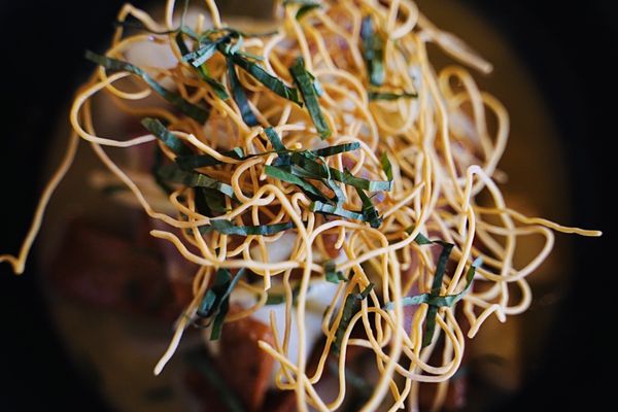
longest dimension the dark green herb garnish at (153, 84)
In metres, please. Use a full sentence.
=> Tip to tip, the dark green herb garnish at (153, 84) measures about 0.040 metres.
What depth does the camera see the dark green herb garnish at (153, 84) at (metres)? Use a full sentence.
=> The estimated depth of the dark green herb garnish at (153, 84) from the camera is 0.283 metres.
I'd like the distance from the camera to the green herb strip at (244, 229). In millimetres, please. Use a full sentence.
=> The green herb strip at (244, 229) appears at a camera distance of 269 millimetres.
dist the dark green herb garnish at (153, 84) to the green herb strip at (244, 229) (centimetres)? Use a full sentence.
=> The Euclidean distance from the dark green herb garnish at (153, 84) to the green herb strip at (244, 229) measures 5.1 centimetres.
